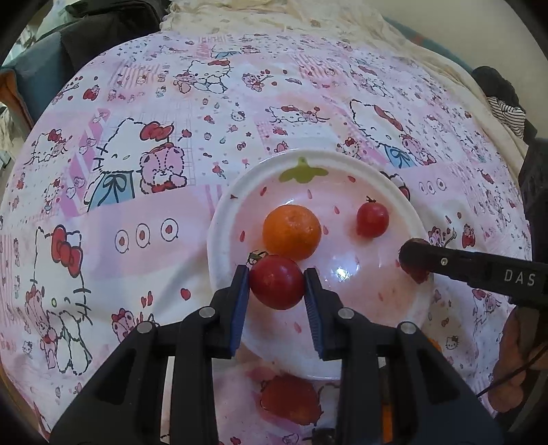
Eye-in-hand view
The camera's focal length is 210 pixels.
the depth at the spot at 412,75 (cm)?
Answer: 47.3
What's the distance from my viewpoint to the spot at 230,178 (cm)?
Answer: 17.4
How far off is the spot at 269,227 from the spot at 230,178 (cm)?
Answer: 5.8
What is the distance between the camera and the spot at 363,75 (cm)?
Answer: 34.2
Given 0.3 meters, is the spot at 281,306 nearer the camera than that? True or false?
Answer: true
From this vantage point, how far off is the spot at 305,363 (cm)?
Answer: 11.2
